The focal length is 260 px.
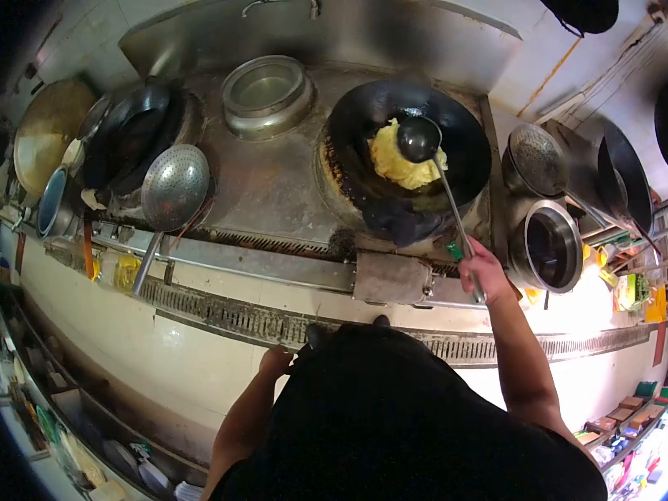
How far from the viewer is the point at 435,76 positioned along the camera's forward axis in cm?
83.5

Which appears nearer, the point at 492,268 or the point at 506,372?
the point at 506,372

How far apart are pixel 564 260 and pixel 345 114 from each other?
33.16 inches

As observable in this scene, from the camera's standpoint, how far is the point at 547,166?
649mm

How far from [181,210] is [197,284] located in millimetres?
827

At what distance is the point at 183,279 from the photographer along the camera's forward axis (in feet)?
4.624

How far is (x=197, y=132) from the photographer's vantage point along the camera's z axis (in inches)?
32.39

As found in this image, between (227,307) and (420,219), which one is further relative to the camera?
(227,307)

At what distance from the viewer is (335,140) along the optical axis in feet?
2.149

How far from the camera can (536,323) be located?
122.6 cm

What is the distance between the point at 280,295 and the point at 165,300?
0.808 metres

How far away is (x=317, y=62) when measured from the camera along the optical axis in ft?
2.836

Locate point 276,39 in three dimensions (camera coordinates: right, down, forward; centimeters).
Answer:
(-30.7, -100.6, 89.7)

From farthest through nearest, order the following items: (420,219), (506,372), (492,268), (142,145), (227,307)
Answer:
(227,307) → (142,145) → (420,219) → (492,268) → (506,372)

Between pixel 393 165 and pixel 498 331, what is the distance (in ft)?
1.737

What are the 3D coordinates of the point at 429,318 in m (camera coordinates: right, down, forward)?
(0.536, 0.389, 1.348)

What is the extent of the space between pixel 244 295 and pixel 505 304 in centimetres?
130.5

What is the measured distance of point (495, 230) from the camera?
71.5 centimetres

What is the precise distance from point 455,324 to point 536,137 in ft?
3.570

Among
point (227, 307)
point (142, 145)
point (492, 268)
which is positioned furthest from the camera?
point (227, 307)

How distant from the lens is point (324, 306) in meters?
1.399

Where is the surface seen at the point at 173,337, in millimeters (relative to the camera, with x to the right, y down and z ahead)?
(-1032, 549, 1335)

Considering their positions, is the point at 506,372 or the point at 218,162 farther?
the point at 218,162
